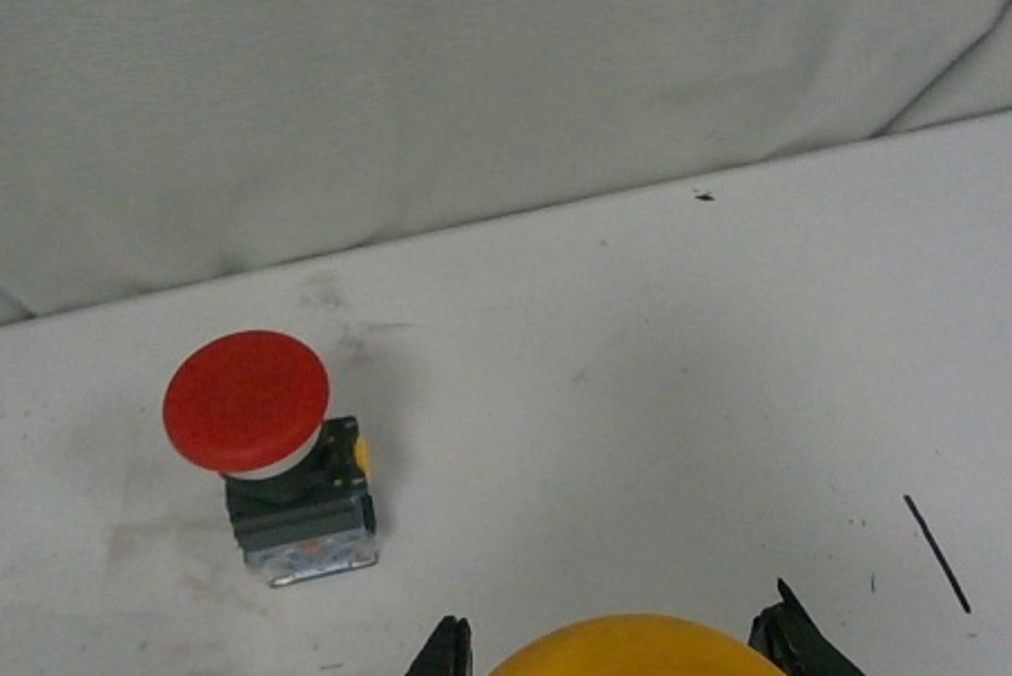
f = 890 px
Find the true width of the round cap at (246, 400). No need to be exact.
4 cm
